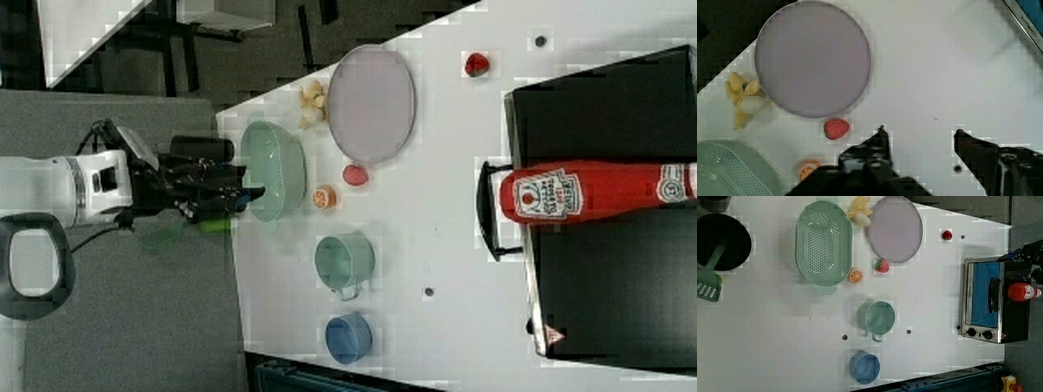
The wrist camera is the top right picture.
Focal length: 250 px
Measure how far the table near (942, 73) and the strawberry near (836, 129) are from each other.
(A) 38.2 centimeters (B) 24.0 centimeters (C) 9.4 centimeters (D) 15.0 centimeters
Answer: B
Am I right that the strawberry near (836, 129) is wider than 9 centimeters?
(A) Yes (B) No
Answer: B
